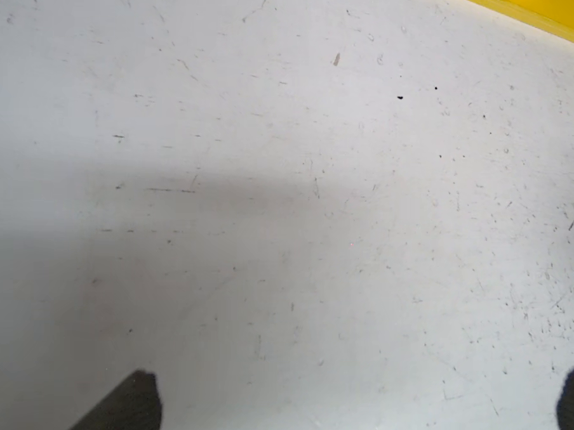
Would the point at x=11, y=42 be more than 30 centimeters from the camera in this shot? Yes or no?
no
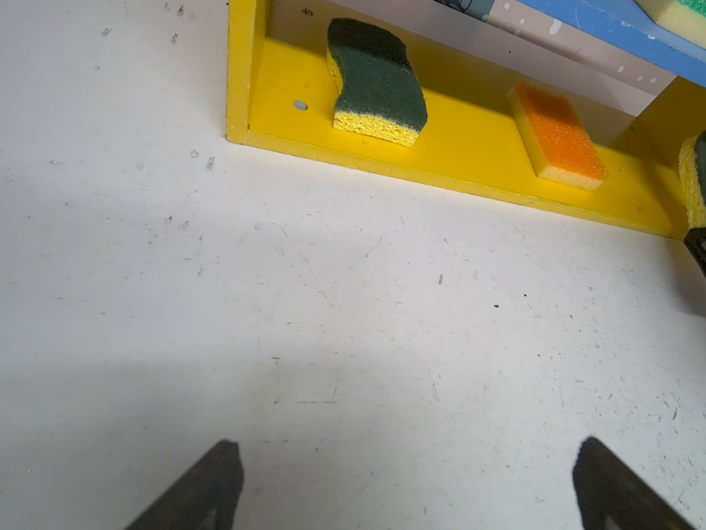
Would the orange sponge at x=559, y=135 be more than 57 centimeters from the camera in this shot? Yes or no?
no
